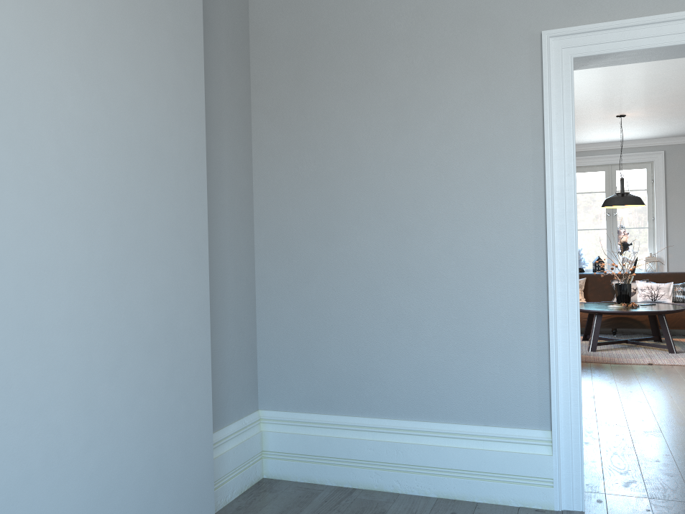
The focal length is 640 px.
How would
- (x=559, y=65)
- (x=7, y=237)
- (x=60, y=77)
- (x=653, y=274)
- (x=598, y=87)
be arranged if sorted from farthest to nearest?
(x=653, y=274) → (x=598, y=87) → (x=559, y=65) → (x=60, y=77) → (x=7, y=237)

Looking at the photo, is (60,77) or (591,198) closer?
(60,77)

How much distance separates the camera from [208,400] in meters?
2.52

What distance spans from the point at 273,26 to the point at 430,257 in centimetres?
152

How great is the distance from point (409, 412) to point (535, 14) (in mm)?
2010

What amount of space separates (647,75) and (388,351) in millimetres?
4148

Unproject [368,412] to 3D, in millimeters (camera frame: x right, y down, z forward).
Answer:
(133, 802, 3286)

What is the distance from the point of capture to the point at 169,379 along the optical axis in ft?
7.50

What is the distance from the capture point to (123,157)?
2.07 m

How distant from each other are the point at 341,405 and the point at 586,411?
2269 millimetres

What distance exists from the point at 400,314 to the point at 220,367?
93 centimetres

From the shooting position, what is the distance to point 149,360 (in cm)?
218

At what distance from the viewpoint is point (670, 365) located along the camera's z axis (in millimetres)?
6386

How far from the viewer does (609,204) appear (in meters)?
7.44

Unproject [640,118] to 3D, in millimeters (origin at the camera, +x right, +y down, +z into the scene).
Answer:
(3613, -1676, 7765)

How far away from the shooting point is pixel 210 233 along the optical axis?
308 cm

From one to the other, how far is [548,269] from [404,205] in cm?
76

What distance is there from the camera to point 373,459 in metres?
3.23

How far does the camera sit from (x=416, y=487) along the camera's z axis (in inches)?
124

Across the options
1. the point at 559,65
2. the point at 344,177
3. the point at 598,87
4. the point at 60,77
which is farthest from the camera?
the point at 598,87

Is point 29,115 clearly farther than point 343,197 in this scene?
No

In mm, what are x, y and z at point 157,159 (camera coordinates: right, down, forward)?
(-654, -342, 2238)

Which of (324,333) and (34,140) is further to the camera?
(324,333)
